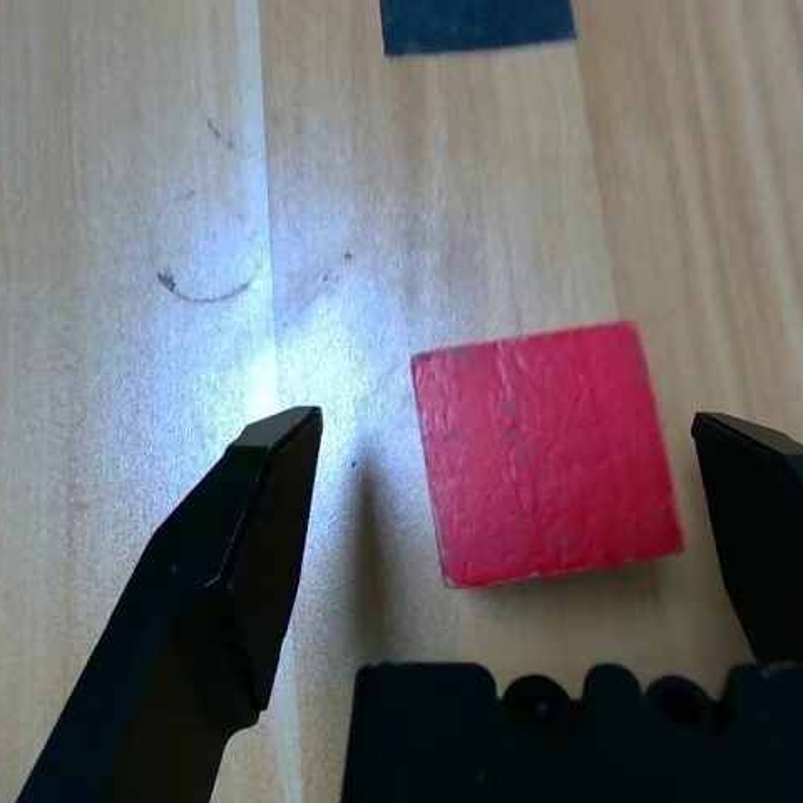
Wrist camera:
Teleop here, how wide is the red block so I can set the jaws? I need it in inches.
1.5 in.
